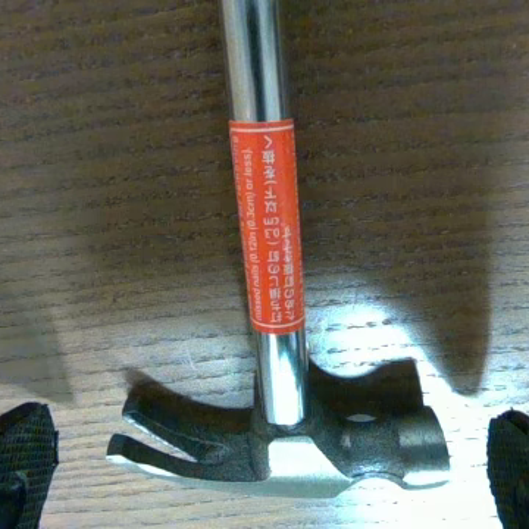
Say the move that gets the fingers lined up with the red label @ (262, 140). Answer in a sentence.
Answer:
The end effector points straight at the red label after shifting 0.1 cm to the left and 5.8 cm up.
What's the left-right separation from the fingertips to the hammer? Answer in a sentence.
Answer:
In the left-right direction, the hammer is displaced from the claw by 0.5 cm to the right.
